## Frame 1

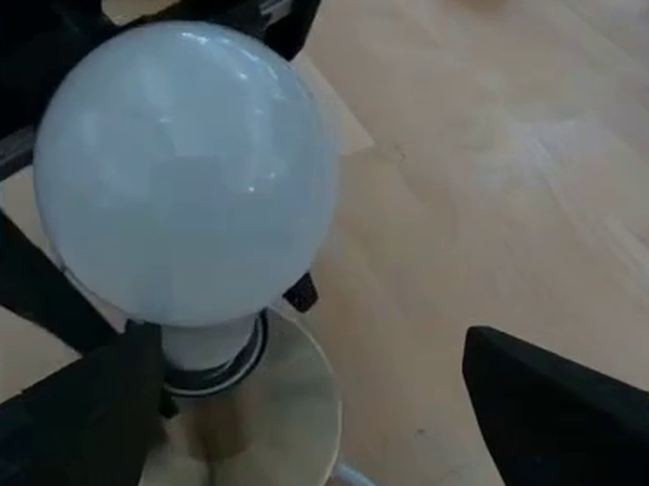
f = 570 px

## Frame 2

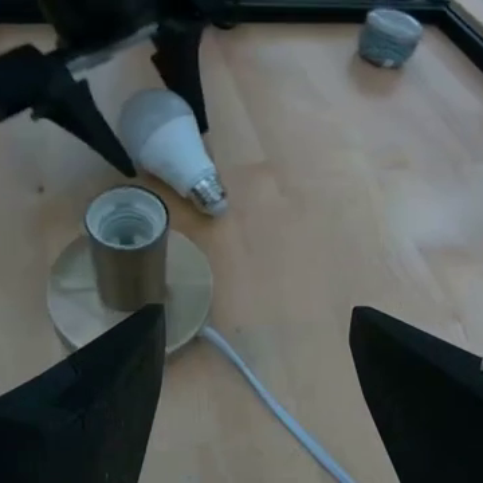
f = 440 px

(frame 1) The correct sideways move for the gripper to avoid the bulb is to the right.
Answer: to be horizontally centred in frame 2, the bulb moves right.
